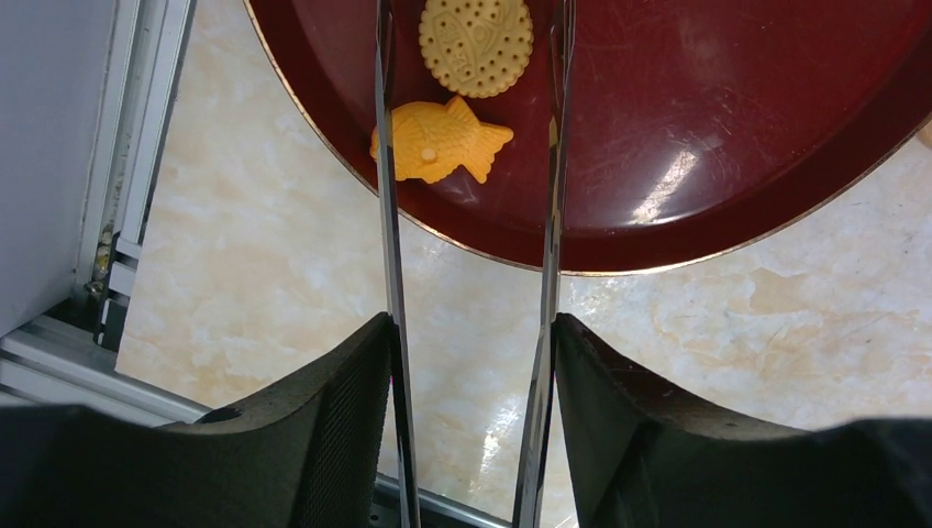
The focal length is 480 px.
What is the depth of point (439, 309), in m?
0.274
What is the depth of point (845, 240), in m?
0.248
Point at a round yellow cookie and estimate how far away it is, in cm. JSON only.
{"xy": [475, 45], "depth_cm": 19.7}
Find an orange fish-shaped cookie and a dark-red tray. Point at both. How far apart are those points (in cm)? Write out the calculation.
Orange fish-shaped cookie: pixel (440, 142), depth ≈ 21.1 cm
Dark-red tray: pixel (716, 132), depth ≈ 22.1 cm
Offset in the image plane ≈ 12.9 cm
Depth offset = 22.1 - 21.1 = 1.0 cm
Total distance = √(offset in the image plane² + depth offset²) = √(12.9² + 1.0²) = 12.9 cm
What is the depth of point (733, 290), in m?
0.263
